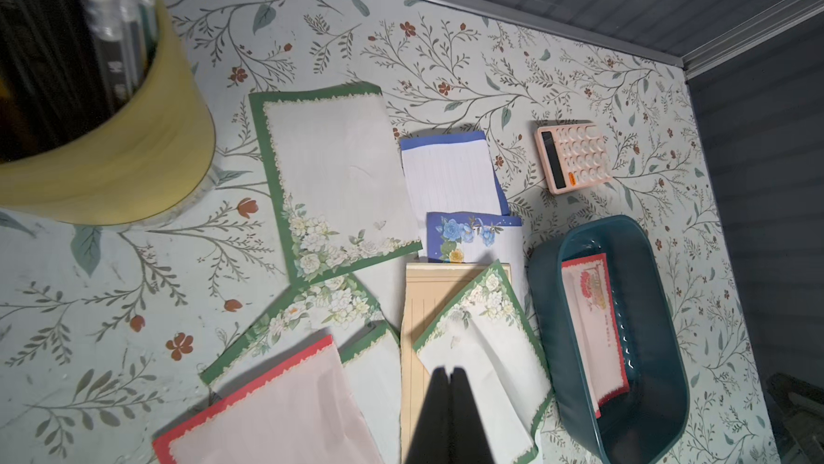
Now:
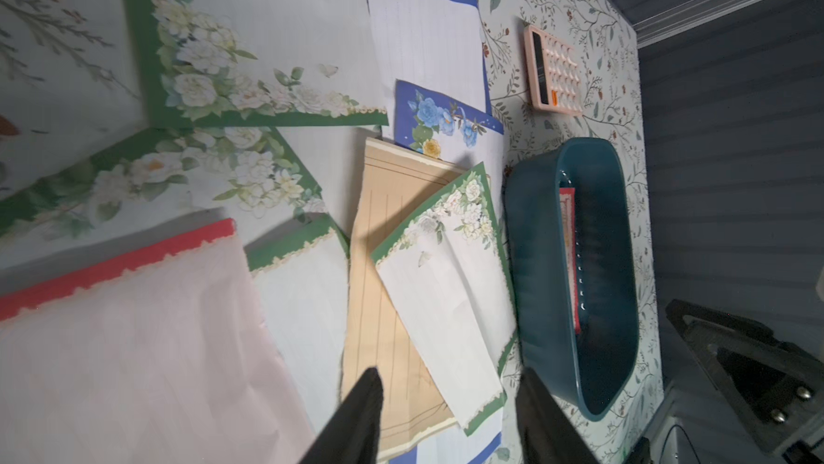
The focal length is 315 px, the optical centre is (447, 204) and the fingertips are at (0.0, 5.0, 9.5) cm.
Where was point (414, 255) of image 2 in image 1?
[447, 340]
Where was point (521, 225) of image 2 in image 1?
[543, 300]
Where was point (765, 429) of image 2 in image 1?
out of view
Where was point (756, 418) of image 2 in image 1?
out of view
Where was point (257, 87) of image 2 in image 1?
[340, 250]
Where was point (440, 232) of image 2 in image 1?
[467, 319]
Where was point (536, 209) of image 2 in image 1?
[549, 289]
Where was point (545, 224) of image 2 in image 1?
[558, 299]
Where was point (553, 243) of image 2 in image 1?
[564, 319]
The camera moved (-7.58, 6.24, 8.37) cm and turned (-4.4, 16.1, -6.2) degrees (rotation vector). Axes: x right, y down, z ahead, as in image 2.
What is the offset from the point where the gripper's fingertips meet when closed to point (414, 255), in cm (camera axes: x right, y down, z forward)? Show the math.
In image 1: (447, 340)
Lens distortion: small
Without the rotation = (447, 340) rotated by (4.4, -16.1, 6.2) degrees = (344, 312)
Parallax in x = 344 − 414 = -70 px
Pixels from centre = 344 − 447 = -103 px
Depth = (focal length × move right − pixels from centre × move ahead) / parallax = (315 × (-7.58) − (-103) × 8.37) / (-70) = (-2387.7 − (-862.11)) / (-70) = -1525.59 / (-70) = 21.8 cm
Right of the camera ≈ -2.2 cm
Down from the camera ≈ 3.3 cm
Offset = (right, down, depth) − fingertips = (-2.2, 3.3, 21.8) − (0.0, 5.0, 9.5) = (-2.2, -1.7, 12.3) cm
Between the fingers? no
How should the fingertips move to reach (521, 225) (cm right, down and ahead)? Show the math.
In image 1: (543, 300)
Lens distortion: small
Without the rotation = (543, 300) rotated by (4.4, -16.1, 6.2) degrees = (442, 275)
Parallax in x = 442 − 521 = -79 px
Pixels from centre = 442 − 447 = -5 px
Depth = (focal length × move right − pixels from centre × move ahead) / parallax = (315 × (-7.58) − (-5) × 8.37) / (-79) = (-2387.7 − (-41.85)) / (-79) = -2345.85 / (-79) = 29.7 cm
Right of the camera ≈ 7.0 cm
Down from the camera ≈ 1.8 cm
Offset = (right, down, depth) − fingertips = (7.0, 1.8, 29.7) − (0.0, 5.0, 9.5) = (7.0, -3.2, 20.2) cm
Between the fingers? no
